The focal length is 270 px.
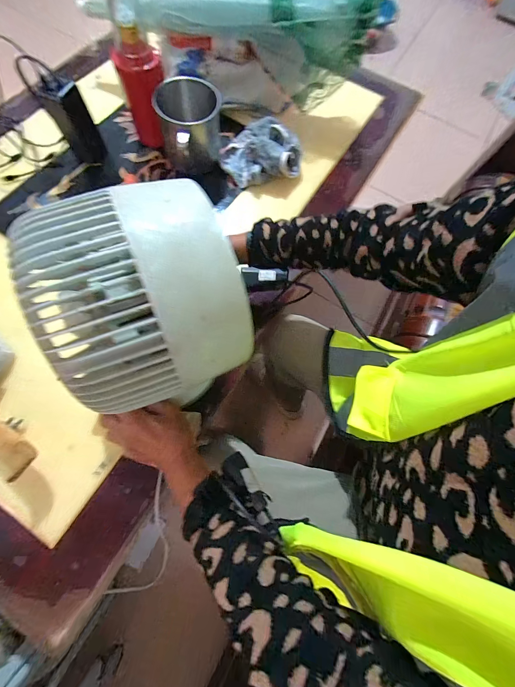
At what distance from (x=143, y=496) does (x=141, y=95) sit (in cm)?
70.0

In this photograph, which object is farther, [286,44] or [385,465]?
[286,44]

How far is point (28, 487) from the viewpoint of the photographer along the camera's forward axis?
0.399 m

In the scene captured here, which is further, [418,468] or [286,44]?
[286,44]

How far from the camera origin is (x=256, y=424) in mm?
897

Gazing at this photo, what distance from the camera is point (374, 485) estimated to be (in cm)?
29.6

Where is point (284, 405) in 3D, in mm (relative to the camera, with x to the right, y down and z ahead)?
(77, 176, 839)

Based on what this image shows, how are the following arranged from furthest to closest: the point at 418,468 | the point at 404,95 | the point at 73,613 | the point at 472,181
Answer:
the point at 472,181
the point at 404,95
the point at 73,613
the point at 418,468

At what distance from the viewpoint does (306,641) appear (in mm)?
221

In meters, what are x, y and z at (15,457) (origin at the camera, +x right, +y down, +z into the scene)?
(-0.319, 0.146, 0.363)

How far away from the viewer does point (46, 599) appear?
37.3 centimetres

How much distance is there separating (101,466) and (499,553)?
1.457 ft

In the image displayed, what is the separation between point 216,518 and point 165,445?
104 mm

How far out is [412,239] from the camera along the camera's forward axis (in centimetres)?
26.6

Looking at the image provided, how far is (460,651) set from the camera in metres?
0.158

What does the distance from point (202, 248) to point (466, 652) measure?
0.883 feet

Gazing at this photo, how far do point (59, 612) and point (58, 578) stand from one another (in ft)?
0.114

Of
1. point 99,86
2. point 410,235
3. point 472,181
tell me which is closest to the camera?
point 410,235

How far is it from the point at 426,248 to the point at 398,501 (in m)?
0.222

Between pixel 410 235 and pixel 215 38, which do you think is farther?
pixel 215 38

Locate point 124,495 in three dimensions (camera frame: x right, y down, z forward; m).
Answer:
(-0.194, 0.215, 0.410)

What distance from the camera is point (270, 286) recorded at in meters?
0.394

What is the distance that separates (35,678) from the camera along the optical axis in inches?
18.40
